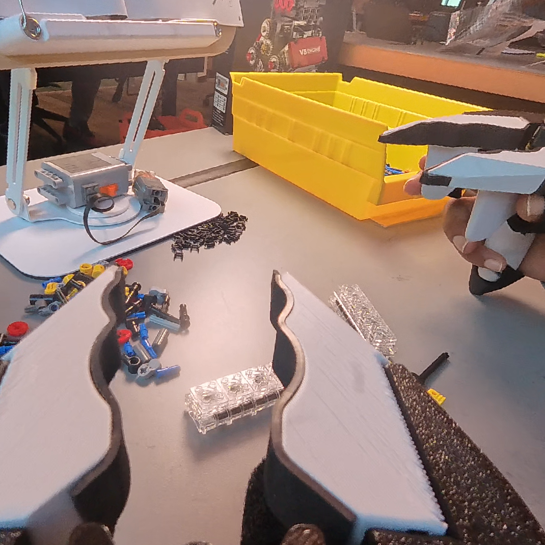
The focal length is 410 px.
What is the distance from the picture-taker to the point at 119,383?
0.227 meters

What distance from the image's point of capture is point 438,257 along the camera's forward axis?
449 millimetres

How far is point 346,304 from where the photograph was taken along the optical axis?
31.9cm

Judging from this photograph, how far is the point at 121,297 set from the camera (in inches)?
4.85

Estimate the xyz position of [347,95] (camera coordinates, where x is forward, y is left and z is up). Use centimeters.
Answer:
(71.3, -10.5, 27.3)

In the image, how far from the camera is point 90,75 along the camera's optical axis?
1.889 metres

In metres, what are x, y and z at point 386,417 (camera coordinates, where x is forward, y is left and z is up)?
(0.082, -0.021, -0.029)

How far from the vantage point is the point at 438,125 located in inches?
12.29

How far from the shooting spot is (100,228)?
372 millimetres

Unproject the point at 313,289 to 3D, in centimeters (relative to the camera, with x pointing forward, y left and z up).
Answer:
(35.7, -3.0, -1.7)

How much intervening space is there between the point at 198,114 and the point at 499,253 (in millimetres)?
2415

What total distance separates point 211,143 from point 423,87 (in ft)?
1.171

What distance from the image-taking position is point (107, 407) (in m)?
0.074

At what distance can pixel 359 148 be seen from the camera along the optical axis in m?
0.458
